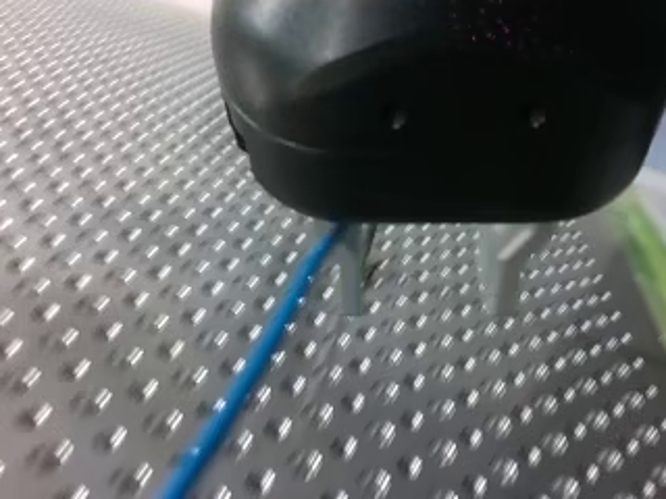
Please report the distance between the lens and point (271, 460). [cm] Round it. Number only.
17

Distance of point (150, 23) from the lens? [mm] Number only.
590

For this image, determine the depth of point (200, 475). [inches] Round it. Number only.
6

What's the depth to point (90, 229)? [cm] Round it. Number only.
25

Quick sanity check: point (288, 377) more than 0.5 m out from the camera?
no

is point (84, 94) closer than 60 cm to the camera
yes

